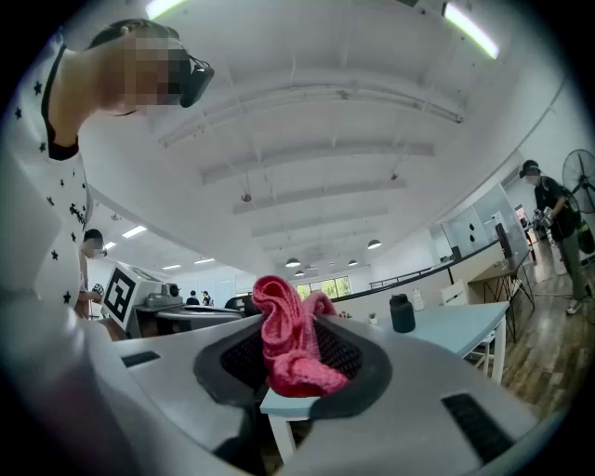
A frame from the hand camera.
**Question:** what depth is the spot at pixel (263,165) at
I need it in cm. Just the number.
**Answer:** 255.8

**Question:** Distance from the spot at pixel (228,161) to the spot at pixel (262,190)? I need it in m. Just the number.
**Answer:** 1.205

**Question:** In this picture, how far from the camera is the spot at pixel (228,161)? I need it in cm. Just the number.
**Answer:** 231.6

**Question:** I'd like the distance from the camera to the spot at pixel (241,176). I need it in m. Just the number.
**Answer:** 2.734

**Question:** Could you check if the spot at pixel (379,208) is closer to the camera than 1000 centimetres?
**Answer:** yes

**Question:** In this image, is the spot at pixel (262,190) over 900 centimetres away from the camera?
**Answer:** no

